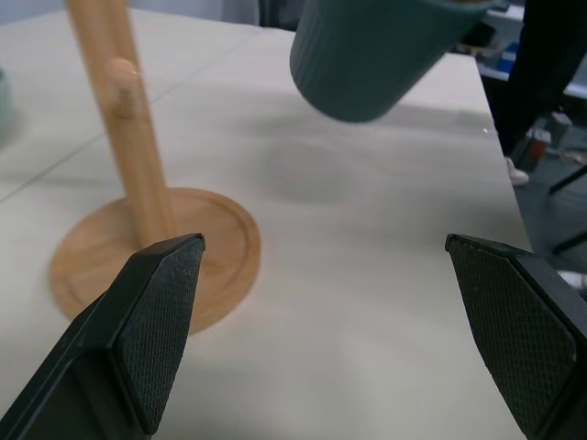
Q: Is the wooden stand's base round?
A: Yes, the wooden stand has a round base.
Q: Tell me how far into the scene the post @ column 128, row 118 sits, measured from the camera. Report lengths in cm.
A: about 17.2 cm
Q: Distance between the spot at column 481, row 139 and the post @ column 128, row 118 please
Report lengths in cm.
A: about 38.5 cm
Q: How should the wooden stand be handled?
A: Grip its upright gently and keep it vertical so that it doesn't tip over.
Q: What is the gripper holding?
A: Nothing is visible between the gripper's fingers.
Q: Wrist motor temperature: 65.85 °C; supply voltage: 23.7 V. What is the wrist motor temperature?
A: The wrist motor temperature is 65.85 °C.
